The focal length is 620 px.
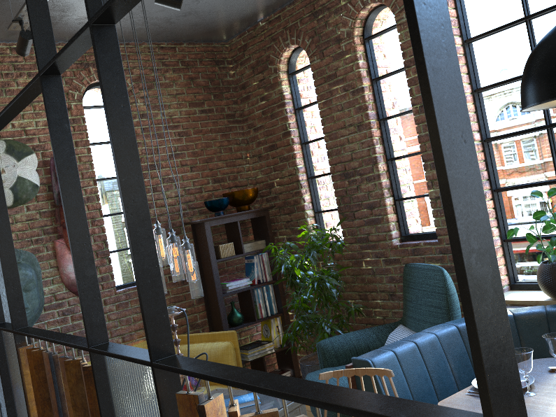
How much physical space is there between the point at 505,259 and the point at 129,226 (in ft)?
11.8

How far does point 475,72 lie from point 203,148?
2482 mm

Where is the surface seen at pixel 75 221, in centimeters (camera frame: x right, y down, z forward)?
(-48, 3, 144)

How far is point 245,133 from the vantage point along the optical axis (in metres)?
5.93

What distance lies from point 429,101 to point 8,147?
176 inches

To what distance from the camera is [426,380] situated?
3294 millimetres

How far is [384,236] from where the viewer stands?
15.6 feet

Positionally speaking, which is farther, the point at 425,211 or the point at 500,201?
the point at 425,211

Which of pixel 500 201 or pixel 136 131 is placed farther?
pixel 136 131

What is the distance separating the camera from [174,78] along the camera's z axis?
5550 millimetres

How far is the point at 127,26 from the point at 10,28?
3.56ft

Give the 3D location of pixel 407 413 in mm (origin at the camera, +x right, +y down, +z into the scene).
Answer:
(141, 223, 688)

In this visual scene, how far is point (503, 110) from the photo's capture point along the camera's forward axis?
4.16m

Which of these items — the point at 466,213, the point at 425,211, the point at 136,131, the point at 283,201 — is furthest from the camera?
the point at 283,201

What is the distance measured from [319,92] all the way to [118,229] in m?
2.05

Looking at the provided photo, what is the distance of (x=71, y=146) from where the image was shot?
145 centimetres

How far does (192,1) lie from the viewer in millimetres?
4668

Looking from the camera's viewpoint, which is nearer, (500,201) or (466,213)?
(466,213)

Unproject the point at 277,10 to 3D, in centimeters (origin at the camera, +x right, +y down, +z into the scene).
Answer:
(-1, -171, 529)

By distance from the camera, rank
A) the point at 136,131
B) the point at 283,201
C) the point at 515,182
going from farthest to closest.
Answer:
1. the point at 283,201
2. the point at 136,131
3. the point at 515,182

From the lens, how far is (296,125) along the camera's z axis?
18.0ft

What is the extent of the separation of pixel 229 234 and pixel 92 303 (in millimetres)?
4095

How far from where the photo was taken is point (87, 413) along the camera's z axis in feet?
5.22
